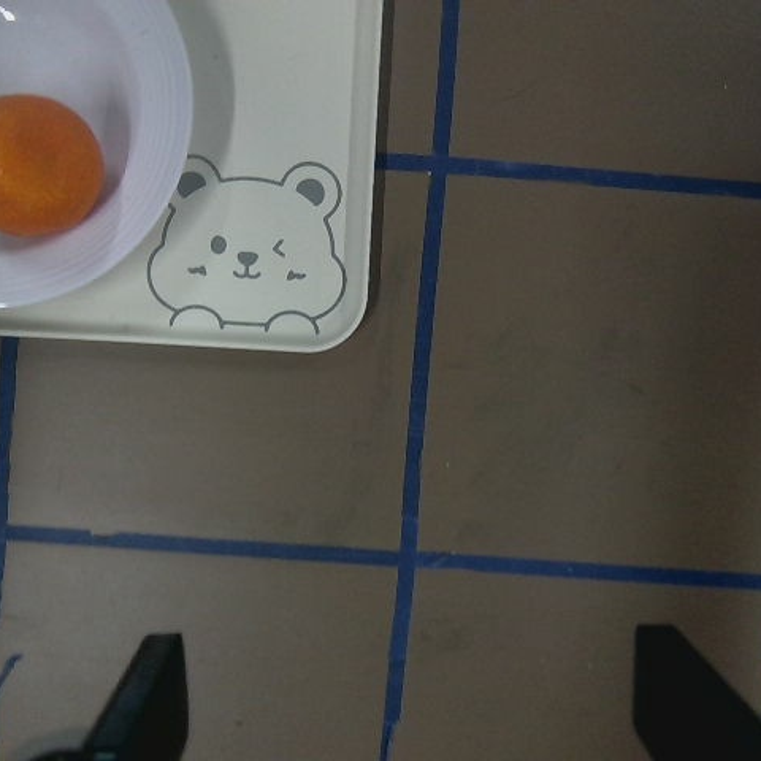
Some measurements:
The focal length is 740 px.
the orange left or right of hand: left
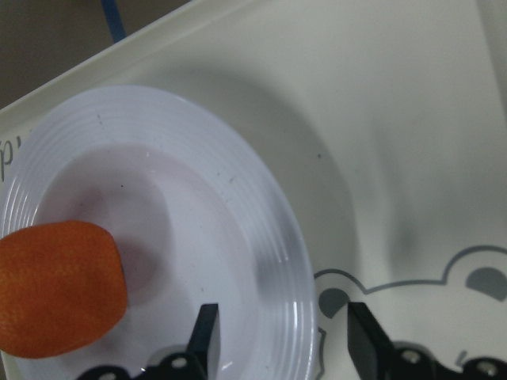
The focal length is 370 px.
the plate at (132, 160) left or right of hand: left
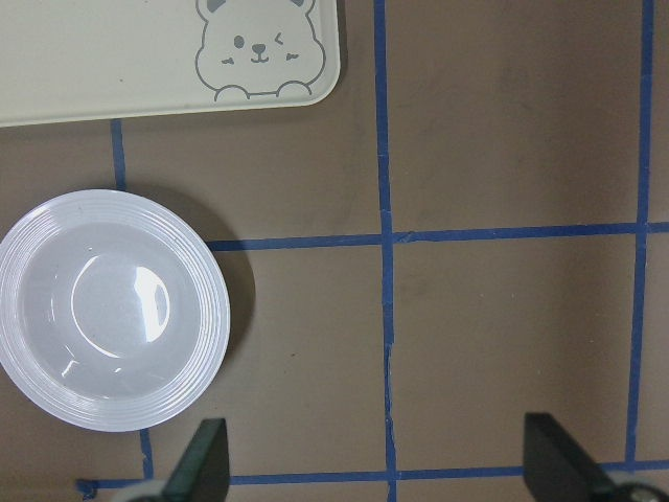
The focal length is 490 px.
the round plate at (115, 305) left or right of hand: left
